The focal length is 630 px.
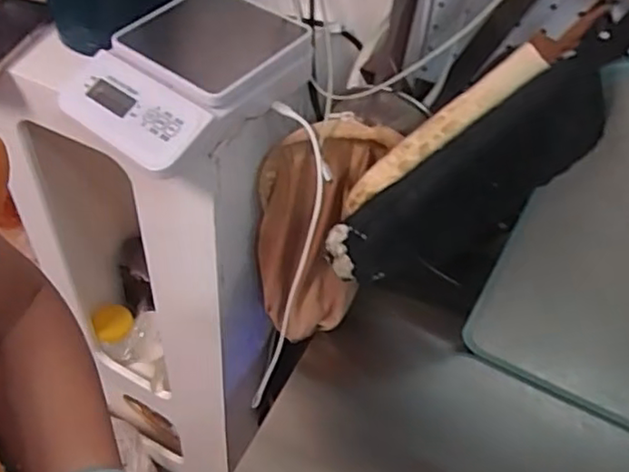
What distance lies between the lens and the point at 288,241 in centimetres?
73.4

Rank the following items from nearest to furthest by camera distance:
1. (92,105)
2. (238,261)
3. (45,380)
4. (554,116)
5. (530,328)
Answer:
(45,380) → (554,116) → (92,105) → (530,328) → (238,261)

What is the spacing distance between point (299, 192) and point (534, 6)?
0.934 ft

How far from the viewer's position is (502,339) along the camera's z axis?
0.700 meters

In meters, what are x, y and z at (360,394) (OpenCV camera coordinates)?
(0.066, 0.234, 0.946)

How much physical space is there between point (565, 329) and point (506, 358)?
0.073m

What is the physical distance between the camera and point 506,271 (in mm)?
651

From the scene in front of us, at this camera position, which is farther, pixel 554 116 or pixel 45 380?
pixel 554 116

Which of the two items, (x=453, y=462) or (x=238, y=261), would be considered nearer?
(x=238, y=261)

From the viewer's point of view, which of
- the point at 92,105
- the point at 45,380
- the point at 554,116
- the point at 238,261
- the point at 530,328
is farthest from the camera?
the point at 238,261

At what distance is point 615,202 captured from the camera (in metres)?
0.572

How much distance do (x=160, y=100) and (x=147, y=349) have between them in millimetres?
677

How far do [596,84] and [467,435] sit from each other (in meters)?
0.597

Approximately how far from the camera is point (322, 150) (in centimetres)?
62.6

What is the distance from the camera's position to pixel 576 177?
1.852 ft

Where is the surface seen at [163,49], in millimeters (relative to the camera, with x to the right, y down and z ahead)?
(-160, -197, 658)

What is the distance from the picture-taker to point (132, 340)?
1142 mm

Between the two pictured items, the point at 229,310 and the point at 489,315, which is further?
the point at 229,310

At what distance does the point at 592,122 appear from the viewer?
0.500 metres

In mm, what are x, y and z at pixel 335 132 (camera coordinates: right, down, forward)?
(18, -99, 620)

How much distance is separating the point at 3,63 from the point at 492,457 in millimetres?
820

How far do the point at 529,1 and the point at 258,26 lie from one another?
0.863 feet

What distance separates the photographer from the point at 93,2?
710 millimetres
